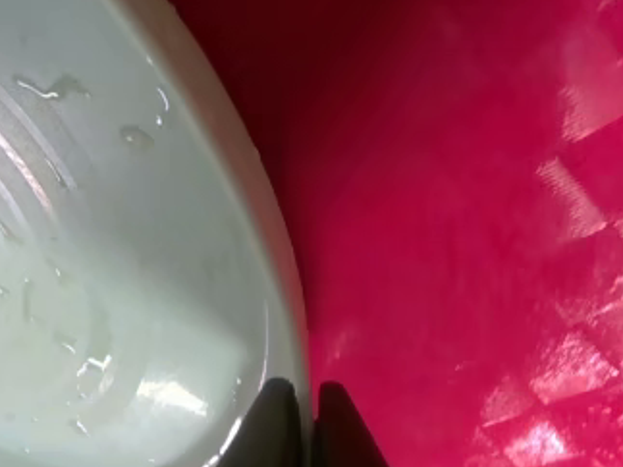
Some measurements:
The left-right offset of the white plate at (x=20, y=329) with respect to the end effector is 5.5 centimeters to the left.
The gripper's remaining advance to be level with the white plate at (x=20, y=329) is 2.7 centimeters.
